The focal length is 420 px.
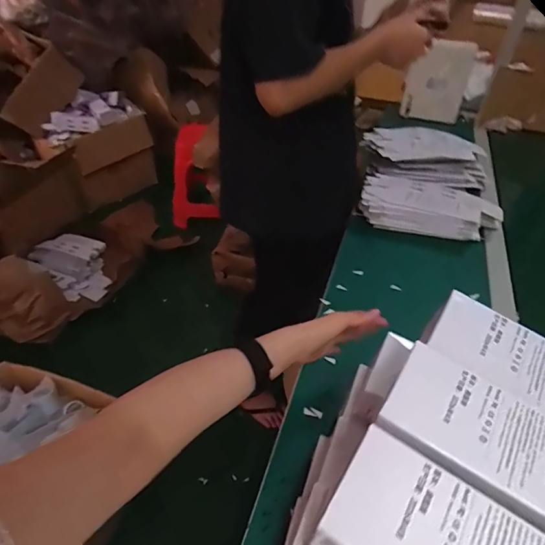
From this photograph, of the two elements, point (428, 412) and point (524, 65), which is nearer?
point (428, 412)

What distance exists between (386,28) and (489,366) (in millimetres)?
669

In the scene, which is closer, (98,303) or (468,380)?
(468,380)

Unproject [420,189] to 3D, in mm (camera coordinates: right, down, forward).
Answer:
(332, -187, 947)

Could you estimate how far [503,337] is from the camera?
1.137ft

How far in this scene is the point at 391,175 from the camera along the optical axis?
1.005 m

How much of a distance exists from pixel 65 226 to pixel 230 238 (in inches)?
42.15

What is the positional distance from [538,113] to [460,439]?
1419mm

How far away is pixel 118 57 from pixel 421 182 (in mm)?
1845

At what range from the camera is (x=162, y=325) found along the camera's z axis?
173.3 centimetres

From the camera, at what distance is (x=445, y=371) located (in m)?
0.312

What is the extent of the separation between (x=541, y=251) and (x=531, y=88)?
53.3cm

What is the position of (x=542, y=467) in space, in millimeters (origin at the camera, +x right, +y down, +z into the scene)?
(175, 126, 274)

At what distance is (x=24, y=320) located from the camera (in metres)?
1.496

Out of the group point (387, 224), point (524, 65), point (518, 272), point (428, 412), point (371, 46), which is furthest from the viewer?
point (518, 272)

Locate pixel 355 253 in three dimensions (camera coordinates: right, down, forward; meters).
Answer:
(0.169, -0.039, 0.865)

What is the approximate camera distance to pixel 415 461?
0.262m

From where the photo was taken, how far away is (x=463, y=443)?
28.1 cm

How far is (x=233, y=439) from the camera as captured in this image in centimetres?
111.0

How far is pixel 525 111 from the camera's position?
1.346 meters

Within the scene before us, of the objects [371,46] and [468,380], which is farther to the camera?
[371,46]

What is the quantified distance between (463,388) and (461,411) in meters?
0.019

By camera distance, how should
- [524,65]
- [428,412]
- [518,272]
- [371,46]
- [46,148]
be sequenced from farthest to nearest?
[46,148], [518,272], [524,65], [371,46], [428,412]
